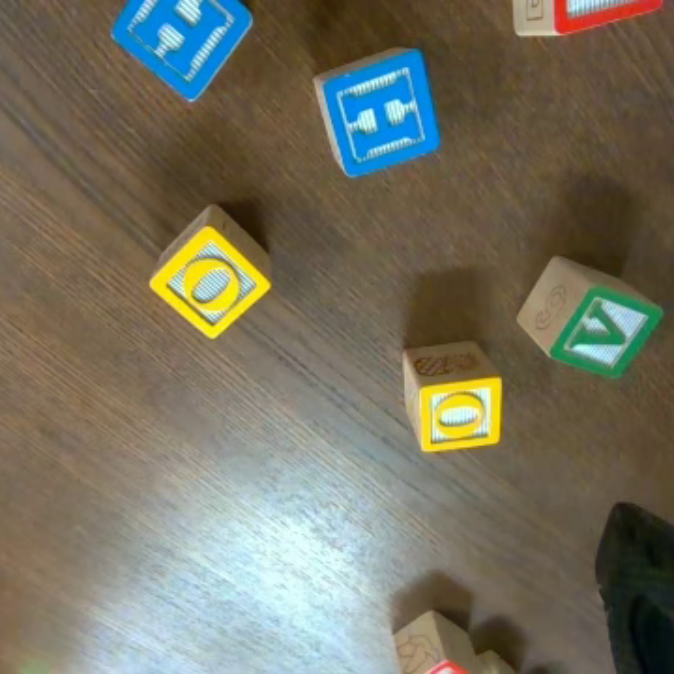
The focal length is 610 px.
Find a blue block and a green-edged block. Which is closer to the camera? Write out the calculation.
Blue block: at (375, 96), depth: about 18.0 cm
Green-edged block: at (616, 319), depth: about 21.1 cm
Compare the depths: 18.0 < 21.1
Answer: blue block
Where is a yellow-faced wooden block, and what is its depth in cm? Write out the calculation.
Location: (450, 373)
Edges: (449, 345), (459, 448)
Size in pixels = sqrt((459 - 449)^2 + (448 - 345)^2) = 103 px
True size: about 4.0 cm
Distance = focal length * true size / size in pixels = 610 * 4.0 / 103 = 23.7 cm
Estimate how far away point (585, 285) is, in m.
0.209
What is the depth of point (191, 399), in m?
0.261
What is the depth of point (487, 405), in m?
0.227
